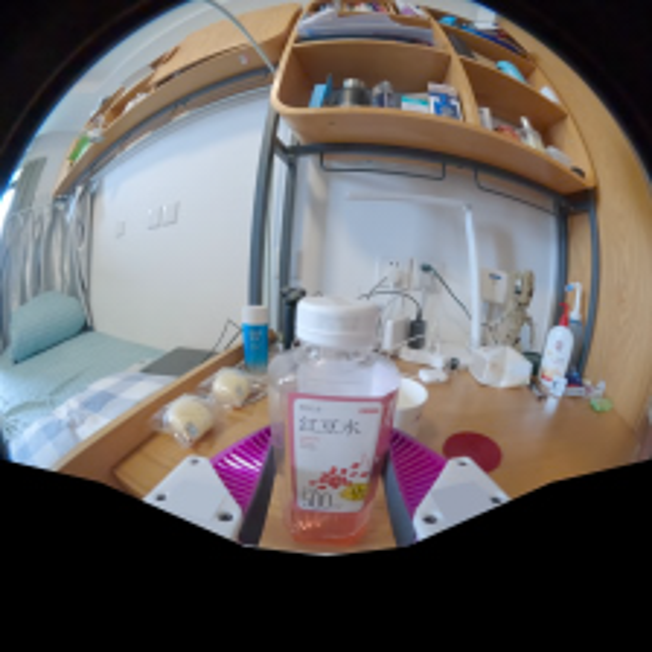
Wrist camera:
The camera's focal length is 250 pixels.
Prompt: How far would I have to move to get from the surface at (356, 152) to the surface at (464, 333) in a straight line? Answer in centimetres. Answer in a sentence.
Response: distance from the surface at (356, 152) to the surface at (464, 333) is roughly 53.6 centimeters

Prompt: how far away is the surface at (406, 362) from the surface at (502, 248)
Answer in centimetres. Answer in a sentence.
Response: A string stretched from the surface at (502, 248) to the surface at (406, 362) would measure 42.8 centimeters.

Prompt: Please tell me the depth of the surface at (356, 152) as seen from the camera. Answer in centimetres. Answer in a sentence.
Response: The camera depth at the surface at (356, 152) is 47.5 centimeters.

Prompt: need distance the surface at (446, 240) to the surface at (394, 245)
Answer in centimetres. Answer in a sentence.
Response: In the real scene, the surface at (446, 240) and the surface at (394, 245) are separated by 14.4 centimeters, point to point.

